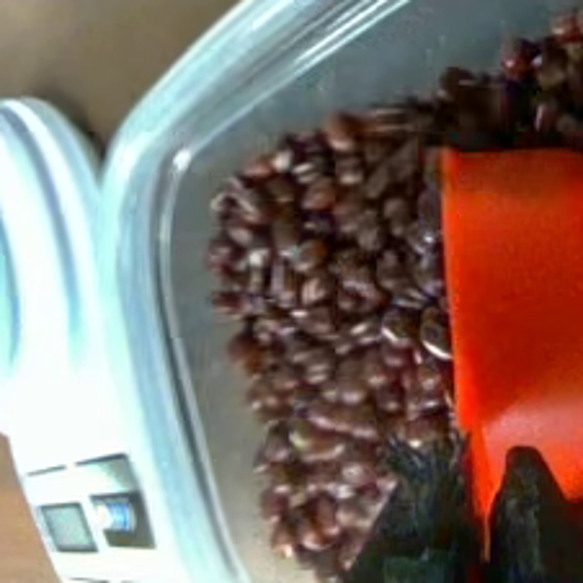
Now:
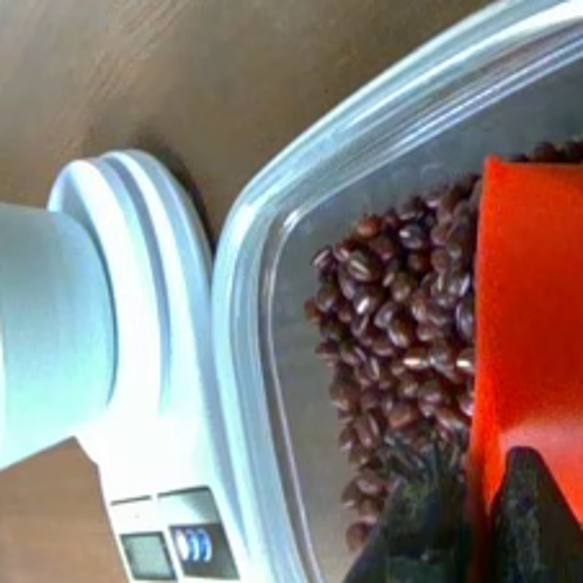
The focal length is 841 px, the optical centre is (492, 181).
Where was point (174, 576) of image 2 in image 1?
[95, 547]
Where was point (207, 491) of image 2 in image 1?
[124, 458]
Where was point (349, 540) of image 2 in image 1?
[262, 506]
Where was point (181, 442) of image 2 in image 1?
[94, 408]
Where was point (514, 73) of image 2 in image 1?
out of view
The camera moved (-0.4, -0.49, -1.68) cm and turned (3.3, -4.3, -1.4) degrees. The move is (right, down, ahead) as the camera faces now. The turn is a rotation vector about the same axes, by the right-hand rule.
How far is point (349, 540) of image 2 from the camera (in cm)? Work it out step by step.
Same point in image 1: (262, 506)
Lens distortion: small
With the camera's turn undone = (262, 506) rotated by (-3.3, 4.3, 1.4) degrees = (316, 551)
Shift in x = 316 - 349 = -33 px
Pixels from centre = 316 - 492 = -176 px
Depth = (focal length × move right - pixels from centre × move ahead) / shift = (841 × (-0.4) - (-176) × (-1.68)) / (-33) = (-336.4 - 295.68) / (-33) = -632.08 / (-33) = 19.2 cm
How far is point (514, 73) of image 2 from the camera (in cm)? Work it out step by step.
Same point in image 1: out of view, so can't triangulate
Estimated depth ≈ 12.7 cm
